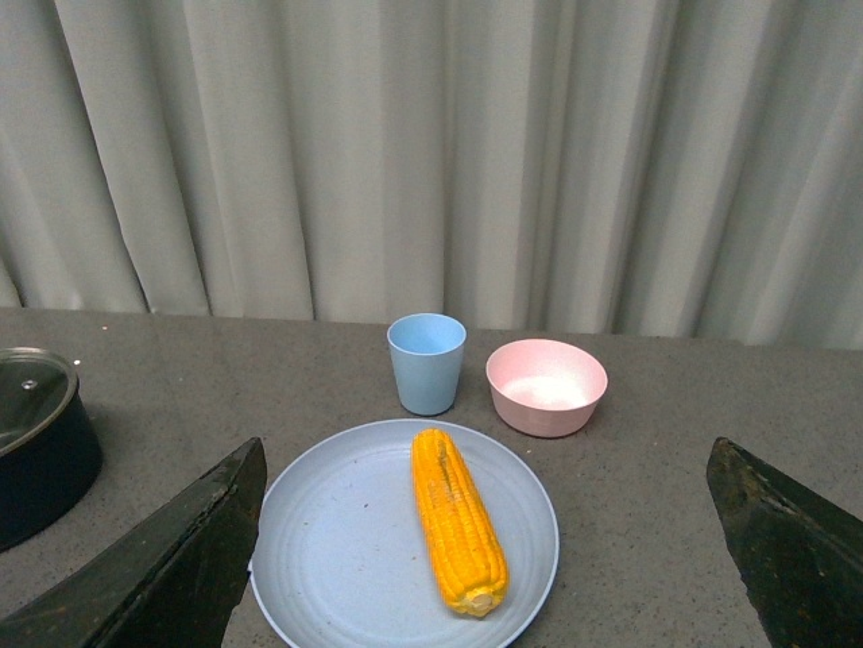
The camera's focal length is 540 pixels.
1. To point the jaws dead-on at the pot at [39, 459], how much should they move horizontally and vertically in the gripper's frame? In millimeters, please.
Left 309 mm, then down 220 mm.
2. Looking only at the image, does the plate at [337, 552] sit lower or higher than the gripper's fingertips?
Lower.
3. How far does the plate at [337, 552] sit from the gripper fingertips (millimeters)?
Around 348 mm.
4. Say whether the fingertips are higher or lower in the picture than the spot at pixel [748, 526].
Higher.
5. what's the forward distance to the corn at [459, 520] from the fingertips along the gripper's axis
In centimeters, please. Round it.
Around 18 cm.
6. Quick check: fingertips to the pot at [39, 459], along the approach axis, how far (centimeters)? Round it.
Around 23 cm.
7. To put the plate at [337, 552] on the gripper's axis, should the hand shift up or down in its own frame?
Down.
